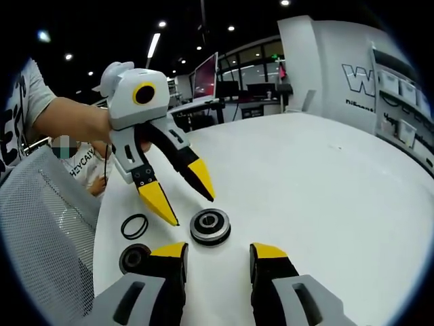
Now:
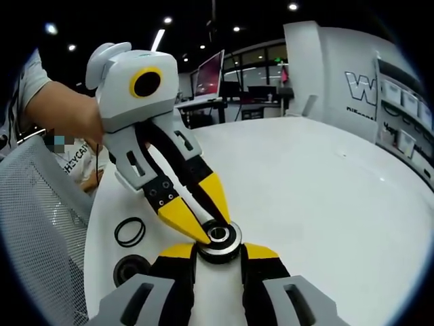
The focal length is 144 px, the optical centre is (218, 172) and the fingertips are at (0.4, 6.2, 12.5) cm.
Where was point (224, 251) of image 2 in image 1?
[212, 235]
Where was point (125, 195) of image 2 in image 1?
[130, 195]
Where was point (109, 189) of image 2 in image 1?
[116, 188]
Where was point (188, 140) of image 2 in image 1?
[180, 136]
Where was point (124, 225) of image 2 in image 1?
[129, 221]
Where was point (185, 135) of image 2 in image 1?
[177, 132]
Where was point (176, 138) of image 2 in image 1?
[171, 135]
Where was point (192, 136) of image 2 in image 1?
[183, 133]
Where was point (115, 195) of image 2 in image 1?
[121, 194]
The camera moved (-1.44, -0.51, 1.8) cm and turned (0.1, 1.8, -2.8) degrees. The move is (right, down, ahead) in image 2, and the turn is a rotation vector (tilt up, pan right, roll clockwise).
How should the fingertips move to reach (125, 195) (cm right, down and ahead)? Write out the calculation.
Same point in image 1: (130, 195)
Lens distortion: too large to triangulate
Depth by eye: about 20.0 cm
Right of the camera: about -15.4 cm
Down from the camera: about 3.8 cm
Offset = (right, down, depth) - fingertips = (-15.4, 3.8, 20.0) - (0.4, 6.2, 12.5) = (-15.8, -2.4, 7.5) cm
Would closing now pinch that exact spot? no
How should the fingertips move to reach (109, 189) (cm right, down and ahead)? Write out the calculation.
Same point in image 1: (116, 188)
Lens distortion: too large to triangulate
Depth by eye: about 21.8 cm
Right of the camera: about -21.1 cm
Down from the camera: about 3.2 cm
Offset = (right, down, depth) - fingertips = (-21.1, 3.2, 21.8) - (0.4, 6.2, 12.5) = (-21.5, -3.0, 9.3) cm
Would closing now pinch that exact spot? no
